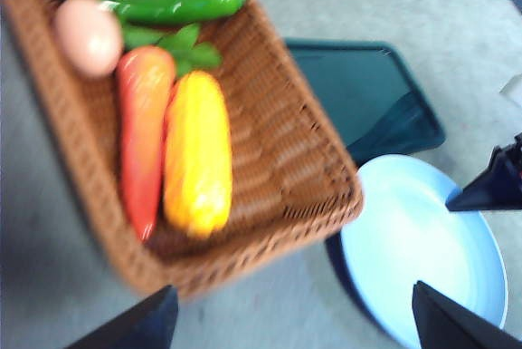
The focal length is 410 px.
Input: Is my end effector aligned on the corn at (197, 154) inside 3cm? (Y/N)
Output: N
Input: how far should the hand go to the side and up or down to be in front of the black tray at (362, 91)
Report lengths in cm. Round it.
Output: 8cm right, 1cm up
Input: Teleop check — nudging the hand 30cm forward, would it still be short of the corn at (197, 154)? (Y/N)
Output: N
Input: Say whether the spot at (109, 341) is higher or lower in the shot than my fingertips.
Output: lower
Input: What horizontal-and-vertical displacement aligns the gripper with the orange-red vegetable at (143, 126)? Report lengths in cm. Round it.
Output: 11cm left, 2cm up
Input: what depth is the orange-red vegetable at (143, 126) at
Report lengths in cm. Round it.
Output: ~29cm
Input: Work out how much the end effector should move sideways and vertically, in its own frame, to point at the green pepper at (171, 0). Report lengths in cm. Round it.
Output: 11cm left, 10cm up
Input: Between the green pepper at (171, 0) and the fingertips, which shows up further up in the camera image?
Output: the green pepper at (171, 0)
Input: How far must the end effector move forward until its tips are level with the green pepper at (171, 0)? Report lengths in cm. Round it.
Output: ~28cm
